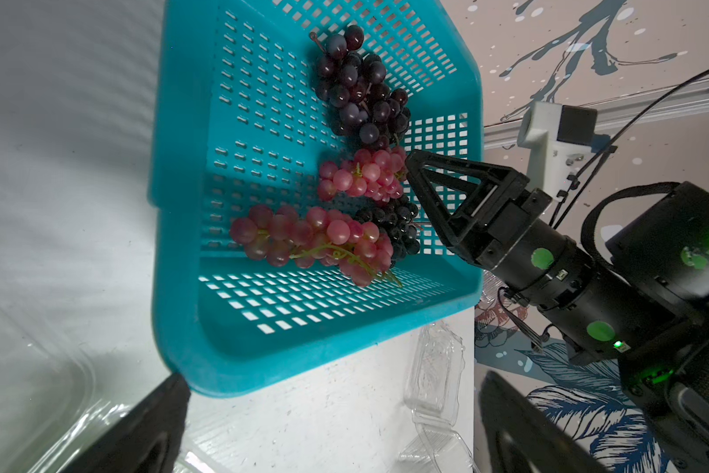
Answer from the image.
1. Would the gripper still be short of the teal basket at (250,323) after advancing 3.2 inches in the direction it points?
nope
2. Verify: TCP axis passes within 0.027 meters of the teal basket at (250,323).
nope
